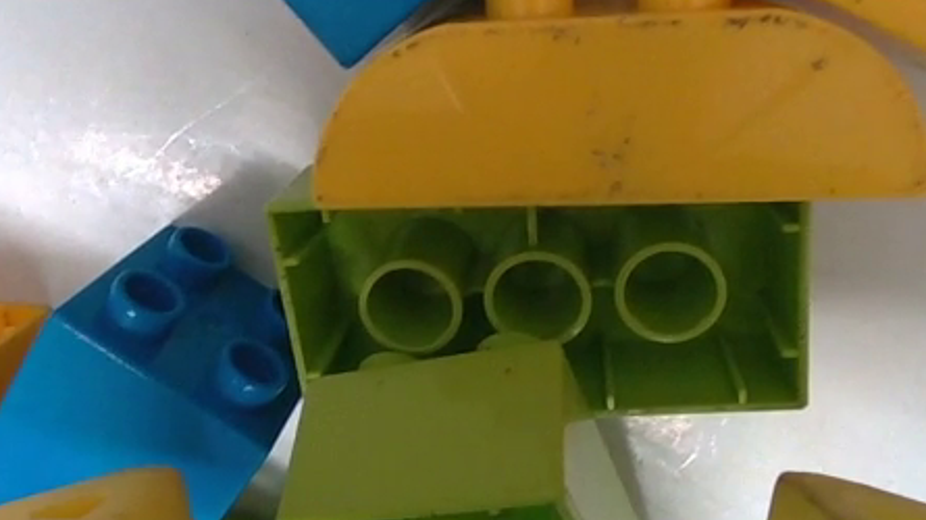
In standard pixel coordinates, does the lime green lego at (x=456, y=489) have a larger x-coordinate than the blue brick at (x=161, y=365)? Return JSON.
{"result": "yes"}

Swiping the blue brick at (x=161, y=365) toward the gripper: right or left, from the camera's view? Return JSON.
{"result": "right"}

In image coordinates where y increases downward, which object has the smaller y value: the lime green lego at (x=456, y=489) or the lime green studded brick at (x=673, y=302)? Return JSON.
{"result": "the lime green studded brick"}

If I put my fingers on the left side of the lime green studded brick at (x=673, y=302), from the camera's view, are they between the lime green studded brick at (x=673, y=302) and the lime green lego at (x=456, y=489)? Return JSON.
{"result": "yes"}

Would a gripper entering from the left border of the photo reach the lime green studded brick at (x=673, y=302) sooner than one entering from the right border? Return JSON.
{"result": "no"}

